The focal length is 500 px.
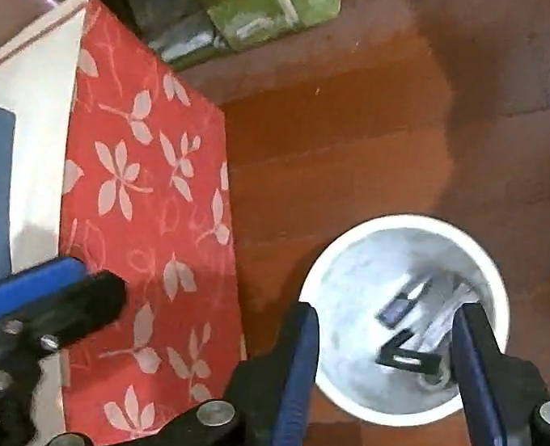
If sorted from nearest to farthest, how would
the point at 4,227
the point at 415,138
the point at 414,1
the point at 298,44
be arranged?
the point at 4,227 → the point at 415,138 → the point at 414,1 → the point at 298,44

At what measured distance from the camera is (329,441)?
1.929 feet

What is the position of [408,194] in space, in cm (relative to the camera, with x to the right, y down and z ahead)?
(17.2, -3.7, 62.6)

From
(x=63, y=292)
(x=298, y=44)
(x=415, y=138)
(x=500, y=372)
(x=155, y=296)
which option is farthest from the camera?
(x=298, y=44)

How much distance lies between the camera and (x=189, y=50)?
0.814 metres

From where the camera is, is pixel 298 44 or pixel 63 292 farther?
pixel 298 44

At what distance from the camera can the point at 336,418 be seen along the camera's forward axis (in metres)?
0.592

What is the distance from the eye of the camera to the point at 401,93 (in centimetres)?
66.7

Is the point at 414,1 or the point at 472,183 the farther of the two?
the point at 414,1

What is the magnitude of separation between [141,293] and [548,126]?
53.0 centimetres

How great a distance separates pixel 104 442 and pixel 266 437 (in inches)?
14.65

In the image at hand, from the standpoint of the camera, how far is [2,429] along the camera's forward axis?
0.095 m

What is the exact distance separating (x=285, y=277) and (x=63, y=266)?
497 mm

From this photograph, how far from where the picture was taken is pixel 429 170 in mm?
622

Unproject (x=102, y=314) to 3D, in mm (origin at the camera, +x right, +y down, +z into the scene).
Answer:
(-61, 32, 165)

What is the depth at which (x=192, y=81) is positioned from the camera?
0.835m

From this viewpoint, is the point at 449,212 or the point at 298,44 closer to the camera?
the point at 449,212

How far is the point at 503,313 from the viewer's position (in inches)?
14.88

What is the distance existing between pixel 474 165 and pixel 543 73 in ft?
0.559

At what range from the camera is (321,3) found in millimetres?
712

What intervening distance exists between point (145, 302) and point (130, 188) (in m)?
0.117

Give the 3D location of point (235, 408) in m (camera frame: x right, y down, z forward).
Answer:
(-0.008, 0.032, 0.084)
